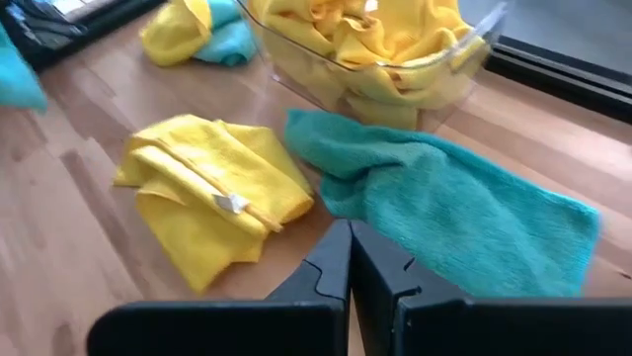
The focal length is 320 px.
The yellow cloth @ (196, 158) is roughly 5.5 inches across.
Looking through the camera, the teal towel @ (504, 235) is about 9.1 inches away.
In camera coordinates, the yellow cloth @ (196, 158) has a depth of 12.1 inches.
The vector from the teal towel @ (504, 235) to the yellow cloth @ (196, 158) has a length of 10.7 inches.
